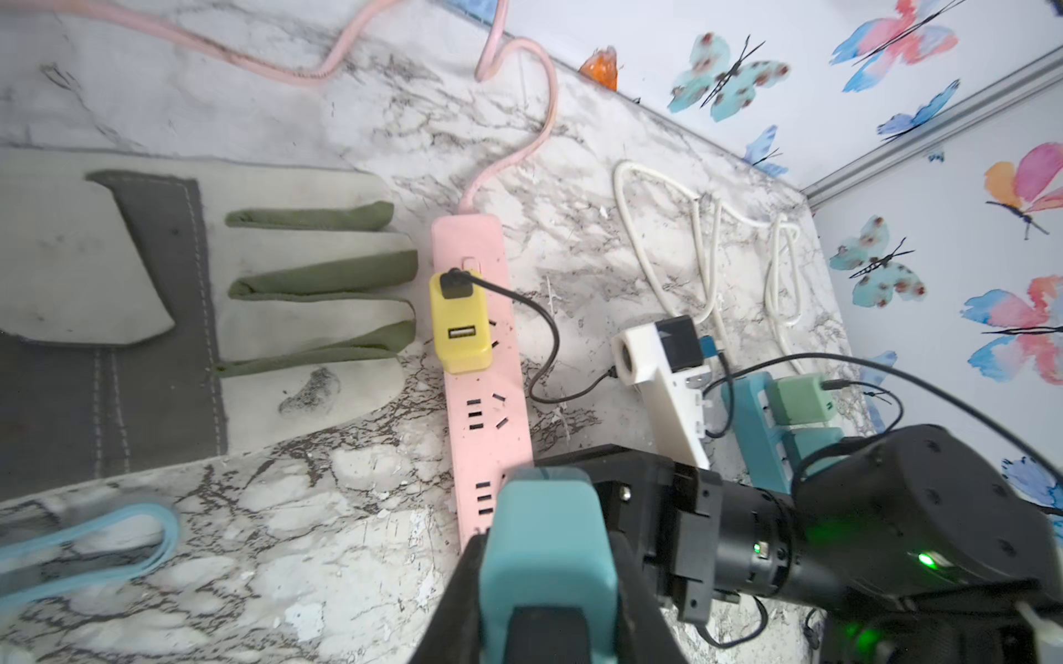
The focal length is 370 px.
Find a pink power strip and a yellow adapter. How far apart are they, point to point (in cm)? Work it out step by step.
Pink power strip: at (485, 395), depth ≈ 20.9 cm
Yellow adapter: at (459, 298), depth ≈ 17.9 cm
Gap in the image plane ≈ 4.9 cm
Depth gap = 20.9 - 17.9 = 3.0 cm
Distance = √(gap in the image plane² + depth gap²) = √(4.9² + 3.0²) = 5.7 cm
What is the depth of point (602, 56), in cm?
41.1
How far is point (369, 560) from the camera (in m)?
0.191
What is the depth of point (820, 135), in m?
0.581
